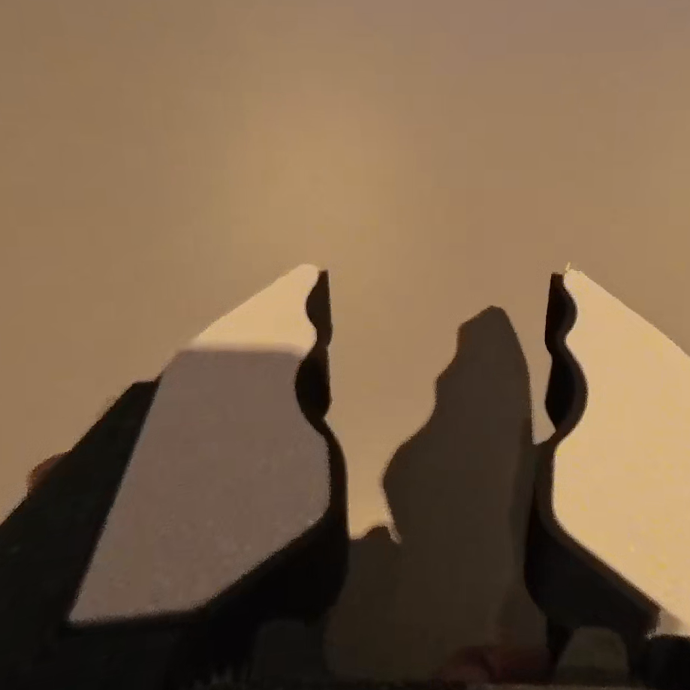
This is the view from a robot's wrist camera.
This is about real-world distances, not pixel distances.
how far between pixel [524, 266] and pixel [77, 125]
14.1 cm
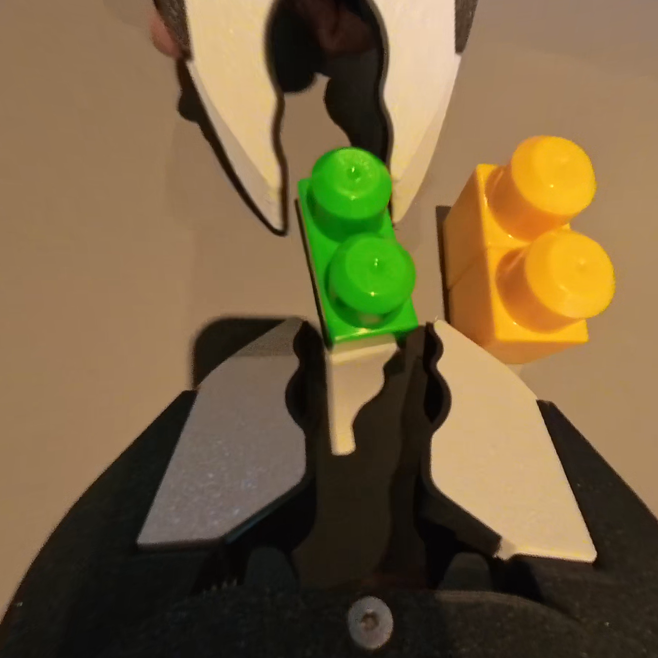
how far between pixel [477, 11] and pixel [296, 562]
26.8 cm
